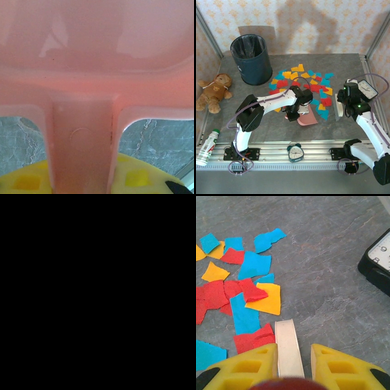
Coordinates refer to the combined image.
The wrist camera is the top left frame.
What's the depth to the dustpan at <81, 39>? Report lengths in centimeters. It's 8.0 centimeters away.
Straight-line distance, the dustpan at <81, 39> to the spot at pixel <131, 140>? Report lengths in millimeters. My estimate is 111 millimeters.
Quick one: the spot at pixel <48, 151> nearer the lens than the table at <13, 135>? yes
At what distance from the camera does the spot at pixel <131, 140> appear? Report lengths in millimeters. Roughly 162 millimeters from the viewpoint.
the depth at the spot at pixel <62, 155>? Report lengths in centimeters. It's 6.6 centimeters away.
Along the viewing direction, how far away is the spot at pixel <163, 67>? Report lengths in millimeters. The spot at pixel <163, 67> sits about 86 millimeters away.
